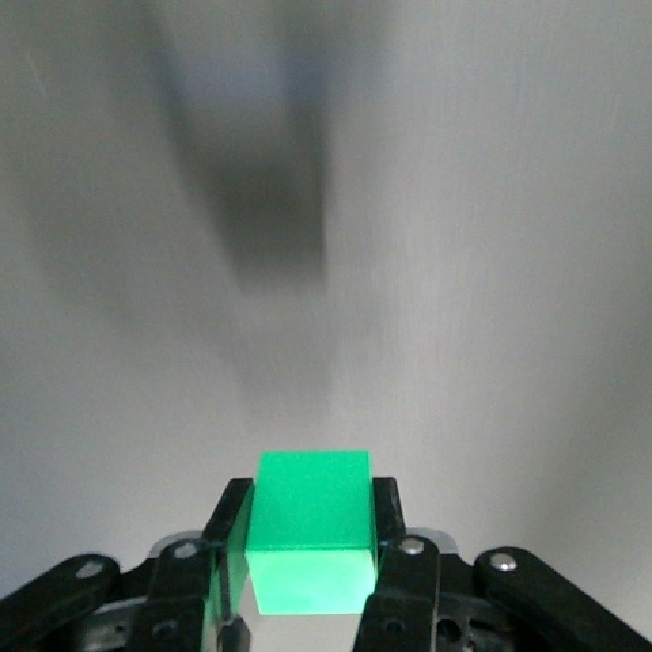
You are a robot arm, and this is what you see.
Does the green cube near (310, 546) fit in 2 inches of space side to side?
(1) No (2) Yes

(2) Yes

